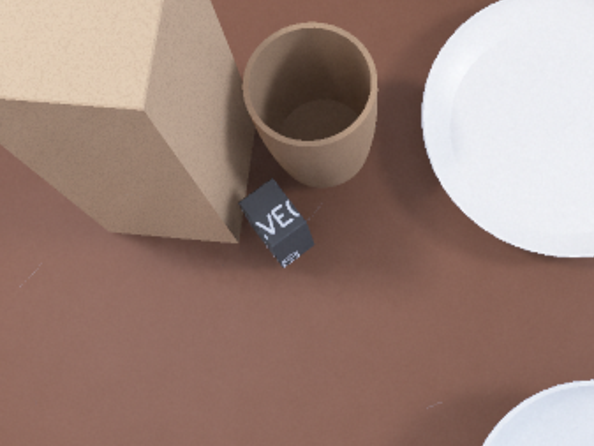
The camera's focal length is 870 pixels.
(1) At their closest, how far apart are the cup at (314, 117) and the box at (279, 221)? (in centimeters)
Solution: 1.1 cm
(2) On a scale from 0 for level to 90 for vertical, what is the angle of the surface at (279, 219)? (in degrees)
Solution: 0 degrees
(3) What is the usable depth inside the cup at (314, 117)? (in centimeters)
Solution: 7.9 cm
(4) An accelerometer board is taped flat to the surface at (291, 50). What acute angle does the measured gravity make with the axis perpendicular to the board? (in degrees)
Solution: 88 degrees
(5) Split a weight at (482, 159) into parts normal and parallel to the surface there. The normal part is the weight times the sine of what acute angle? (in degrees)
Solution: 90 degrees
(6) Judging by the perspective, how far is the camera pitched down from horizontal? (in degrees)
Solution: 74 degrees
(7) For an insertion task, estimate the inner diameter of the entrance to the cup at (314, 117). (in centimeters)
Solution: 6.1 cm
